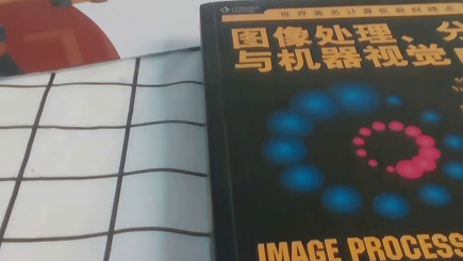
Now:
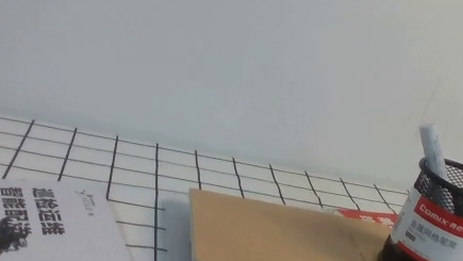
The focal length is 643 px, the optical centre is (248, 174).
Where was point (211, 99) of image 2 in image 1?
out of view
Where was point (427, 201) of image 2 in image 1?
out of view
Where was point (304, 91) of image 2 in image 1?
out of view
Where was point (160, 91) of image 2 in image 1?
out of view
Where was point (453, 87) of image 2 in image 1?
out of view
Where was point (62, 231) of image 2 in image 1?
out of view
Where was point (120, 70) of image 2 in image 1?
out of view
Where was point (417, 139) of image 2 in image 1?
out of view
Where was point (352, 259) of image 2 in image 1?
out of view
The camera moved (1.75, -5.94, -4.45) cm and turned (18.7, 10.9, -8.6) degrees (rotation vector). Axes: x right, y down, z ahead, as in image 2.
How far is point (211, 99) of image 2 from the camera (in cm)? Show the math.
In image 1: out of view, so can't triangulate
Depth by eye ~ 74.9 cm
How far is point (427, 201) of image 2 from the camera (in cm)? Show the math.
In image 1: out of view, so can't triangulate
Depth by eye ~ 53.7 cm
